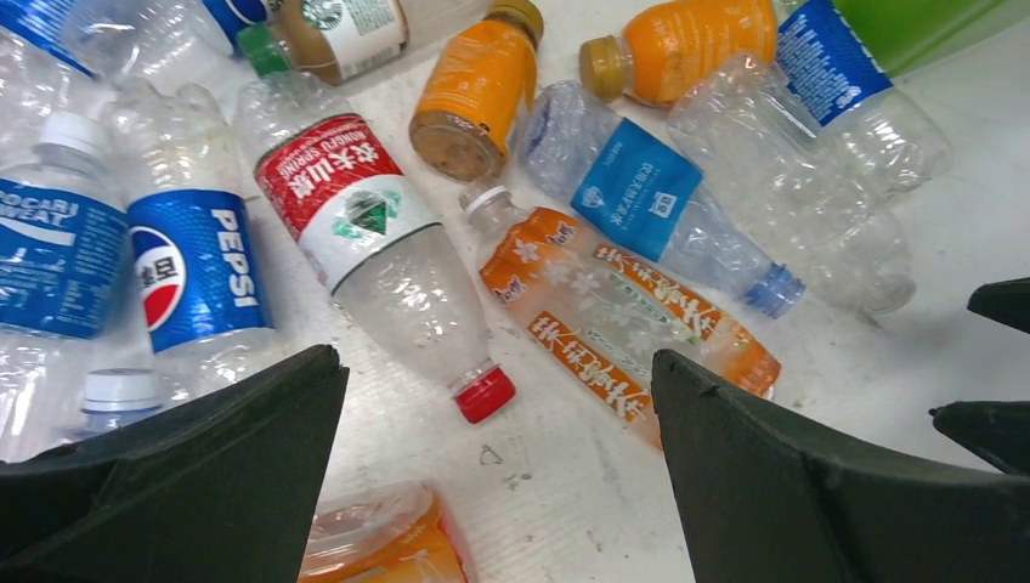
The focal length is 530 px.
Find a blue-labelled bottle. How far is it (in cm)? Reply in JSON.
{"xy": [205, 303], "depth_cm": 25.6}
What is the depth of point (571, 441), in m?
0.32
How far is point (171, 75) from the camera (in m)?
0.32
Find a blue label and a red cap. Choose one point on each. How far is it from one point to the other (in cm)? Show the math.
Blue label: at (641, 181), depth: about 32.6 cm
Red cap: at (487, 394), depth: about 27.7 cm
Difference across the image: about 15.4 cm
Depth difference = 32.6 - 27.7 = 4.9 cm
Total distance = sqrt(difference across the image^2 + depth difference^2) = sqrt(15.4^2 + 4.9^2) = 16.2 cm
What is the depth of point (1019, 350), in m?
0.37
